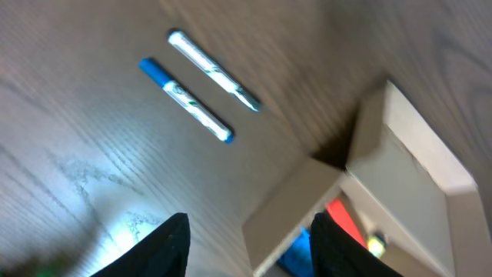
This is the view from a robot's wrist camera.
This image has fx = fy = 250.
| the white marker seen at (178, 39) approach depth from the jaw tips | 0.237 m |
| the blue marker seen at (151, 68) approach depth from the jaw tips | 0.223 m |
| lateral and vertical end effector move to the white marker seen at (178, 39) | left 0.079 m and up 0.049 m |
